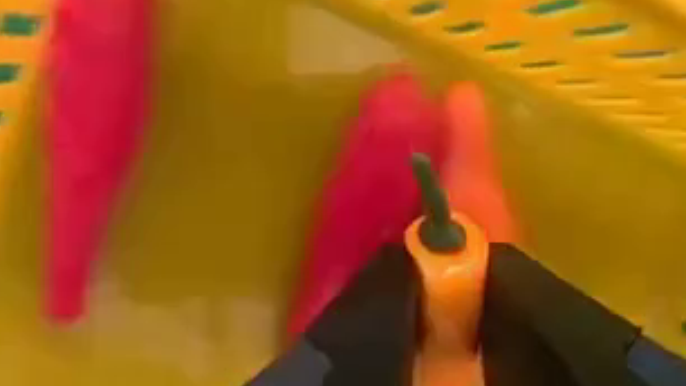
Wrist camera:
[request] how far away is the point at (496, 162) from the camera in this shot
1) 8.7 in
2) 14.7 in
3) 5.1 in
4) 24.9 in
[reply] 3
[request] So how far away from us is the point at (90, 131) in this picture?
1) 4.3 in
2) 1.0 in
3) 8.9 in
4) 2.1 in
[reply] 1
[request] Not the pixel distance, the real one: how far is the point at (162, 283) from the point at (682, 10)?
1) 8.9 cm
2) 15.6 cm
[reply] 1
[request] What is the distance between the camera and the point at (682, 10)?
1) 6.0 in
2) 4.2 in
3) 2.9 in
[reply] 3
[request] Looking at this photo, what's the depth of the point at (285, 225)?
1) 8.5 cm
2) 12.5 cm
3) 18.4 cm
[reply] 2
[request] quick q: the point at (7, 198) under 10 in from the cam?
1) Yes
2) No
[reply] 1
